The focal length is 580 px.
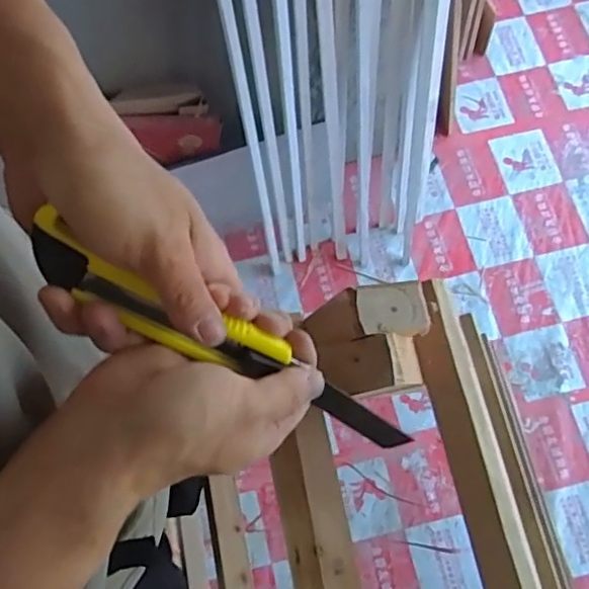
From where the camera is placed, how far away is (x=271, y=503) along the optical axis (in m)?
1.79

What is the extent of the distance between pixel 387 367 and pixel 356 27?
1.29m

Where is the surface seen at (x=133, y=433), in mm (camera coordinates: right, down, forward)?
(-69, 60, 250)

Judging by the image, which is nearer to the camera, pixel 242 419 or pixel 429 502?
pixel 242 419

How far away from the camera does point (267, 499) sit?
1791 mm

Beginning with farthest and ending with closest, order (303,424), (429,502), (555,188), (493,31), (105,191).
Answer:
(493,31) > (555,188) > (429,502) > (303,424) > (105,191)

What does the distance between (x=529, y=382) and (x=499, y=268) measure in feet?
1.30

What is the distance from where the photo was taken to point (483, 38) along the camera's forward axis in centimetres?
230.4

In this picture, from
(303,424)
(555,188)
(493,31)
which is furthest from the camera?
(493,31)

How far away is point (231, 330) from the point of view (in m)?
0.30

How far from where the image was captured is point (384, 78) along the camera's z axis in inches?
64.67

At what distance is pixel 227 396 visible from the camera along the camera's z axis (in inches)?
10.62

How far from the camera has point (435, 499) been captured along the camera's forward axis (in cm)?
176.5

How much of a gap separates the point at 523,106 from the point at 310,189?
38.96 inches

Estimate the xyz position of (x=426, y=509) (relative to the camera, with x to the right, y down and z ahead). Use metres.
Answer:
(0.400, 0.651, 1.763)

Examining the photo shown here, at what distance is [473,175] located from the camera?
2.09m

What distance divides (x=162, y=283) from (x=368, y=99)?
1603 millimetres

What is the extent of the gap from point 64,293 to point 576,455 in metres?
1.86

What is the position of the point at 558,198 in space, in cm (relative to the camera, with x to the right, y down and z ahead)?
(93.8, -34.0, 207.3)

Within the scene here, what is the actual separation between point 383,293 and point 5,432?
215mm

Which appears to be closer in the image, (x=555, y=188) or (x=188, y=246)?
(x=188, y=246)

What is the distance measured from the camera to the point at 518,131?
2193 mm

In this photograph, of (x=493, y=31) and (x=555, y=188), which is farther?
(x=493, y=31)
